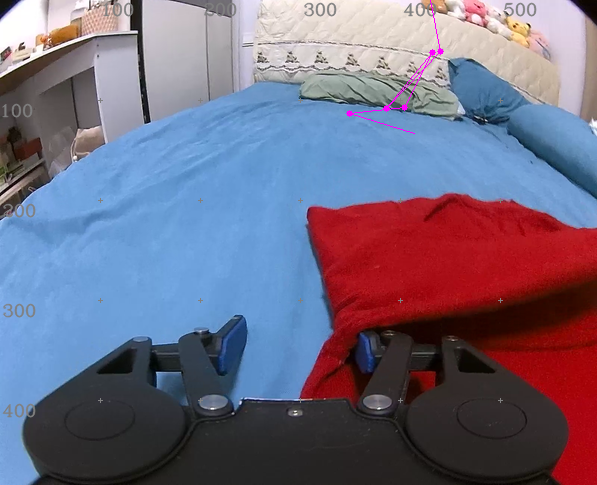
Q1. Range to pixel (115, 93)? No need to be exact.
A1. 20 inches.

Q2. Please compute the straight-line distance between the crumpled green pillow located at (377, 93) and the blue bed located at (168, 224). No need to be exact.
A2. 36 inches.

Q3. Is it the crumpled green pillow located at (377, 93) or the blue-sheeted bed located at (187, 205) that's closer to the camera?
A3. The blue-sheeted bed.

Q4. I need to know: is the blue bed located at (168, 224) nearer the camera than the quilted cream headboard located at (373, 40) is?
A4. Yes.

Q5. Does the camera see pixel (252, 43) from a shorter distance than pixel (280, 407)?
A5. No.

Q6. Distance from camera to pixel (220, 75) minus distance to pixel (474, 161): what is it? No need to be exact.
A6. 27 inches.

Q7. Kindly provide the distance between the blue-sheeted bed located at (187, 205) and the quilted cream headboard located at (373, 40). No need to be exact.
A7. 52 inches.

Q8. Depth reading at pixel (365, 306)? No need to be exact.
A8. 5 inches.

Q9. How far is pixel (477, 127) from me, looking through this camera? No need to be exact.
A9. 30 inches.

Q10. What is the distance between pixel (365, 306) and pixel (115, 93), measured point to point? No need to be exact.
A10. 31 inches.

